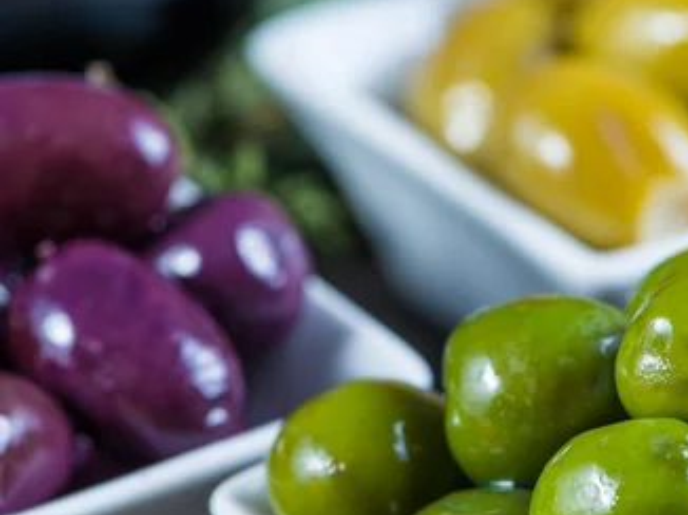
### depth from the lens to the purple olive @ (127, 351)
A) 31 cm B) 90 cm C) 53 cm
A

